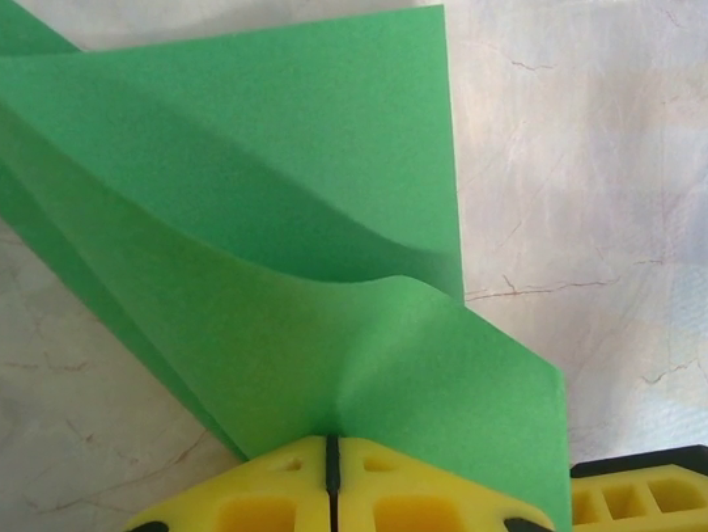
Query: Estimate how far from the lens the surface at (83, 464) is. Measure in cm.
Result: 6.8 centimetres
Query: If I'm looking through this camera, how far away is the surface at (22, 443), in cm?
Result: 6.3 centimetres
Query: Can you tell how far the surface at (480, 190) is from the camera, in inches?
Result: 4.5 inches
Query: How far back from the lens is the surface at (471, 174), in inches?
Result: 4.4 inches
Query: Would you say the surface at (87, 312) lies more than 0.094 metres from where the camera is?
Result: No
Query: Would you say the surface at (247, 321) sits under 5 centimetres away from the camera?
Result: No
